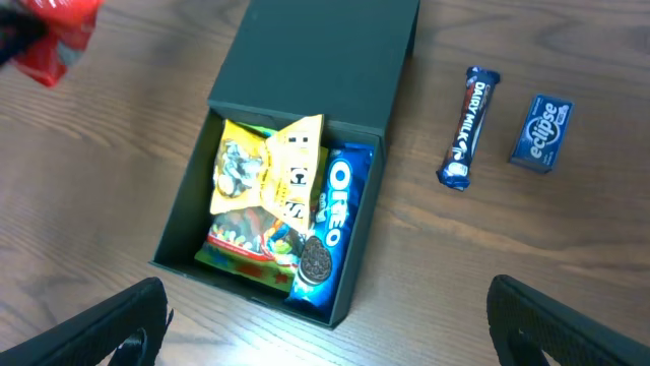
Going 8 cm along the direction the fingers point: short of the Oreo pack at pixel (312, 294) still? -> yes
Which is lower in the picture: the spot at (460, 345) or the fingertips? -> the spot at (460, 345)
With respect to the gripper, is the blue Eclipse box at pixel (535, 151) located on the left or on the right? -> right
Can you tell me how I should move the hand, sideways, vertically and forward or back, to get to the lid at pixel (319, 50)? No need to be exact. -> left: 1 cm, up: 5 cm and forward: 31 cm
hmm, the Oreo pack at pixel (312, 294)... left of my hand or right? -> left
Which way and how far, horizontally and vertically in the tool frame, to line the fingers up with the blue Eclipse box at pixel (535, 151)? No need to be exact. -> right: 22 cm and down: 4 cm
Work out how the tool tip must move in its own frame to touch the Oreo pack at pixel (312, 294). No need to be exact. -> left: 1 cm, down: 16 cm and forward: 17 cm
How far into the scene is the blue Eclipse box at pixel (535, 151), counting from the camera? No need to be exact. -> 33 cm
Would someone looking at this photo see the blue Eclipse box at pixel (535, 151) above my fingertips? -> yes
